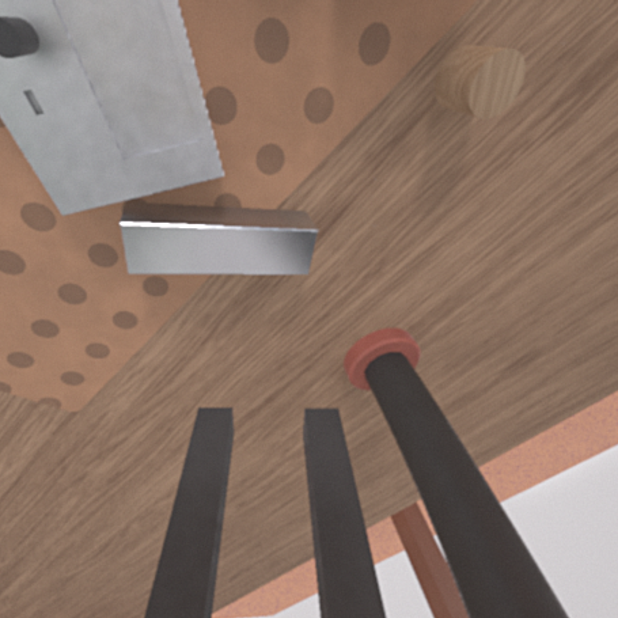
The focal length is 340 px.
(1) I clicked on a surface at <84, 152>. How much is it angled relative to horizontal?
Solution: ~0 degrees.
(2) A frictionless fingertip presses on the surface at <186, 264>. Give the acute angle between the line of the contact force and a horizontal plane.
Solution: ~90 degrees.
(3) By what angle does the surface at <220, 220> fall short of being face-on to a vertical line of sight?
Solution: ~89 degrees.
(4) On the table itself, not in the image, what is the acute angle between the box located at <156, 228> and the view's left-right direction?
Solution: ~11 degrees.
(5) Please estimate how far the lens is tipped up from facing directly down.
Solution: ~42 degrees.
